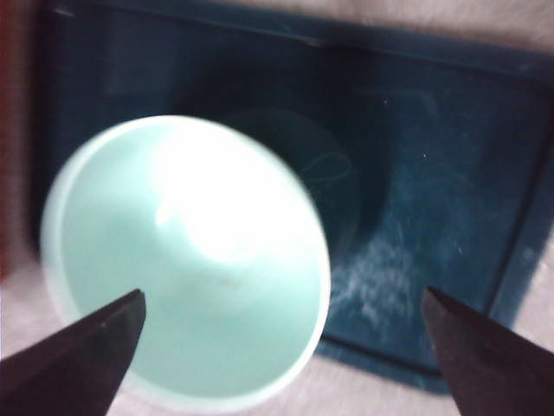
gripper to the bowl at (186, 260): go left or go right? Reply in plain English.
Compared with the jaws, the bowl at (186, 260) is off to the left.
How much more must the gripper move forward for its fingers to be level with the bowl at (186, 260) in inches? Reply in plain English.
Measured along the approach axis, the fingertips are short of the bowl at (186, 260) by 3.2 inches.
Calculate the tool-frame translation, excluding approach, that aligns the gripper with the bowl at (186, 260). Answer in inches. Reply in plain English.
The sideways and vertical offset from the gripper's axis to the bowl at (186, 260) is 2.1 inches to the left and 1.2 inches down.
